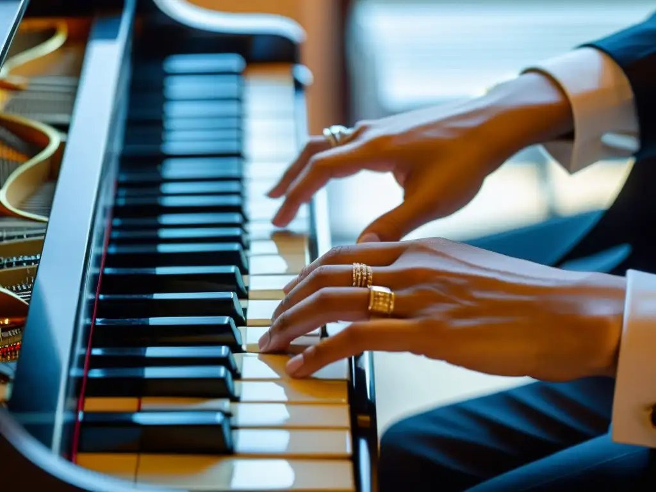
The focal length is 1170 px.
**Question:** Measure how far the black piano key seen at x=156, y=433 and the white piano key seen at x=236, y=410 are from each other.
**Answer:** 5 cm

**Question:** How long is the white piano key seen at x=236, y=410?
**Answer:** 15 cm

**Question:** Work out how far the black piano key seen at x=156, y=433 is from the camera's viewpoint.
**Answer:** 64 cm

